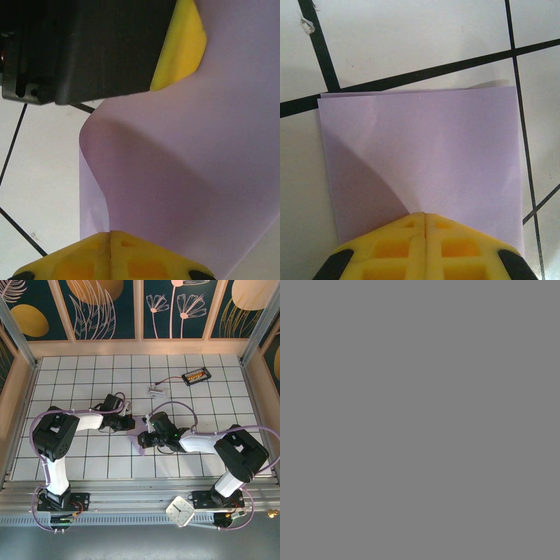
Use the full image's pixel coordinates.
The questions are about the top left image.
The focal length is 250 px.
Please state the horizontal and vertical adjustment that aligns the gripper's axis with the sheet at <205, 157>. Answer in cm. right: 4.4 centimetres, then up: 2.0 centimetres
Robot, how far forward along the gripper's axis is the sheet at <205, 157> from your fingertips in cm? 3.3 centimetres
